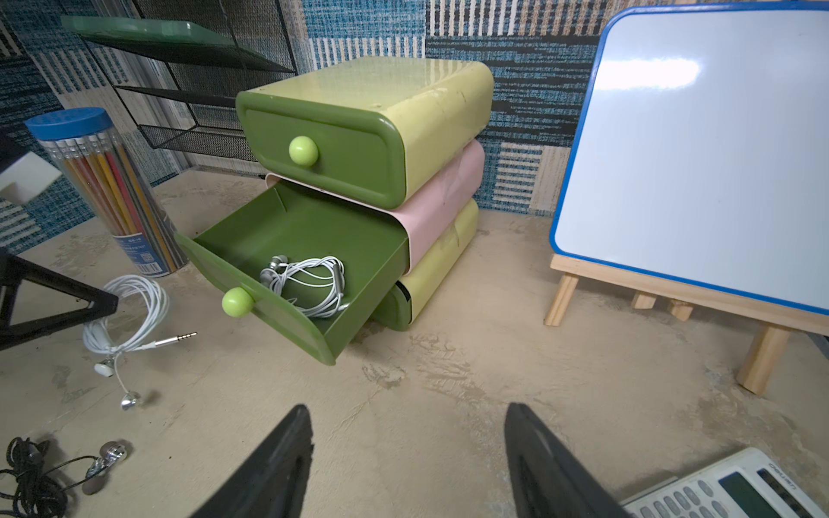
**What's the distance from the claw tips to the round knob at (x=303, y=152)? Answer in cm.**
Roughly 22.7 cm.

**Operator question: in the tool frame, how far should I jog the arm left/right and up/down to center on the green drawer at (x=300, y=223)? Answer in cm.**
14.3 cm left, then 4.4 cm down.

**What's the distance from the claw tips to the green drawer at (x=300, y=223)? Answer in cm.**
Roughly 32.5 cm.

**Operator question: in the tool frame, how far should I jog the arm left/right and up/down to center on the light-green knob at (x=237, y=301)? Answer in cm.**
14.4 cm left, then 5.0 cm down.

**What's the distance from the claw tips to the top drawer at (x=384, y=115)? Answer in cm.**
Roughly 18.5 cm.

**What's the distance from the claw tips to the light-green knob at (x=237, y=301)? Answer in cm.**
Roughly 20.4 cm.

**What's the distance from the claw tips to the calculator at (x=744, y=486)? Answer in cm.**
Roughly 30.5 cm.

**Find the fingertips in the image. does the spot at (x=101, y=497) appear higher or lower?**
Lower.

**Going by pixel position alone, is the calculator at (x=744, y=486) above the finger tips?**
No.

